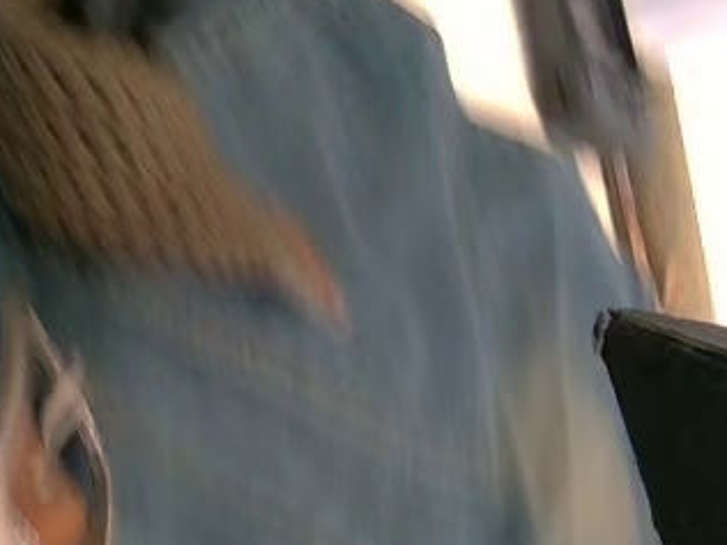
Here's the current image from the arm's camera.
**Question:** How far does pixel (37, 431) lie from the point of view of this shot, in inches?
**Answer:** about 5.2 in

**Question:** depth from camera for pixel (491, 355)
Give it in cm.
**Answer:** about 32.3 cm

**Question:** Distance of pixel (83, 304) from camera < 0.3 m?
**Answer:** yes

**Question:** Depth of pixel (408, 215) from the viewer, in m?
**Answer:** about 0.296 m

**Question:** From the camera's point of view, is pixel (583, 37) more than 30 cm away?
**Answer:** yes

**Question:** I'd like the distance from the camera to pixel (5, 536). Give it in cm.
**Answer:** about 12.1 cm

